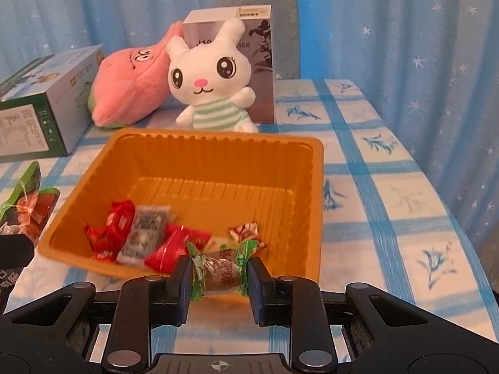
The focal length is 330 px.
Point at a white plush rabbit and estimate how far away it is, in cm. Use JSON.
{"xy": [211, 81], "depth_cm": 41.9}
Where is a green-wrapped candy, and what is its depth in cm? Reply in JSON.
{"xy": [220, 271], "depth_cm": 13.8}
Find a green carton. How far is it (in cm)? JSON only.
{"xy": [37, 111], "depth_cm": 47.3}
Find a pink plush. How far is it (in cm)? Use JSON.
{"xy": [129, 85], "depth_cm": 50.9}
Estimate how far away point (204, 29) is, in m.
0.449
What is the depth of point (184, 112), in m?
0.467
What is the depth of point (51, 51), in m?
0.789
